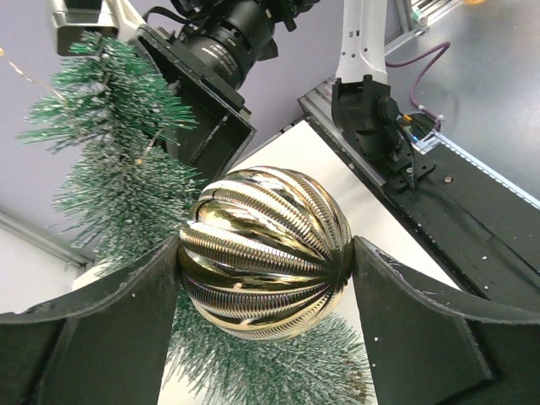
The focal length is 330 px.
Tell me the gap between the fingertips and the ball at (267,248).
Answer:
Measured from the fingertips, the ball at (267,248) is 28 millimetres away.
